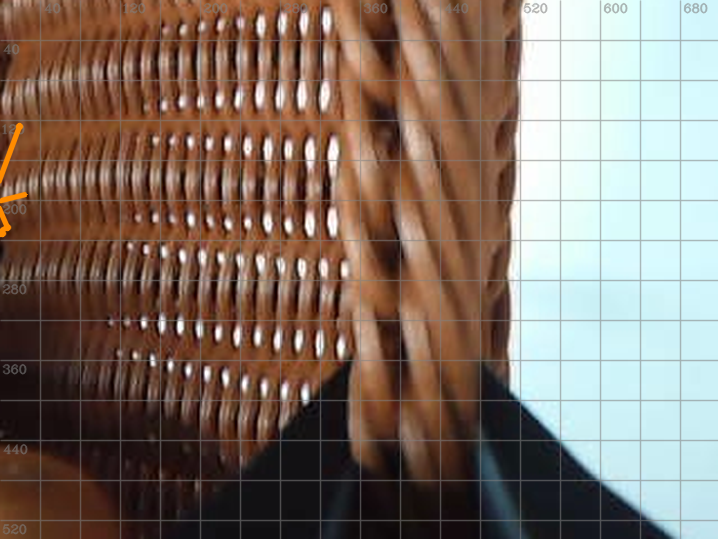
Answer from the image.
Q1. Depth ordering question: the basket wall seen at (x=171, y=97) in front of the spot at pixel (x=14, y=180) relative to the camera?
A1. Yep

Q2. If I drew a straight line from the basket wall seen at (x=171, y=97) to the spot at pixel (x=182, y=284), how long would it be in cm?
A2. 3.9 cm

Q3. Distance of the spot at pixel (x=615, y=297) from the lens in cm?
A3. 36.3 cm

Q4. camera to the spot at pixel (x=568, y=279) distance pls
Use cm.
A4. 37.6 cm

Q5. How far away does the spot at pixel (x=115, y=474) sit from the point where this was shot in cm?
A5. 22.6 cm

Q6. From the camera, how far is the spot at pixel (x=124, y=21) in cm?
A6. 22.3 cm

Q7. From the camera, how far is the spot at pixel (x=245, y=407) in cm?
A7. 20.1 cm

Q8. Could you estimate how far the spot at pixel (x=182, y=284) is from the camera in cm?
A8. 21.2 cm

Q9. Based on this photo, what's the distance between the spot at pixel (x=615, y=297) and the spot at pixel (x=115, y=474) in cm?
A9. 20.2 cm

